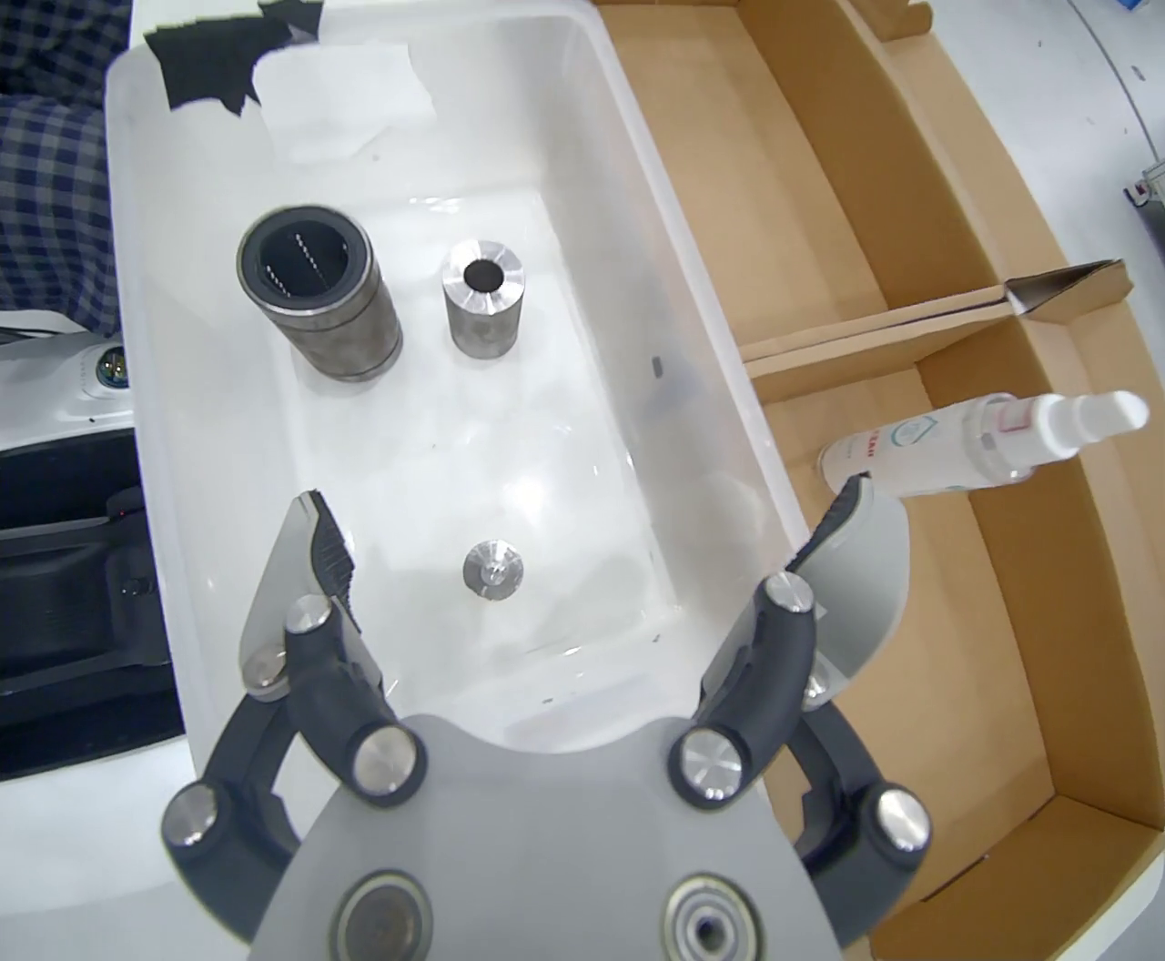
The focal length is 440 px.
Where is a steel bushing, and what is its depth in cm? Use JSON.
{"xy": [483, 308], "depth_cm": 19.4}
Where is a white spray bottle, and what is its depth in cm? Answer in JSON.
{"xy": [984, 440], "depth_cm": 16.7}
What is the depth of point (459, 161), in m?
0.24
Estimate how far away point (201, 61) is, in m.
0.15
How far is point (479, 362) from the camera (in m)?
0.24
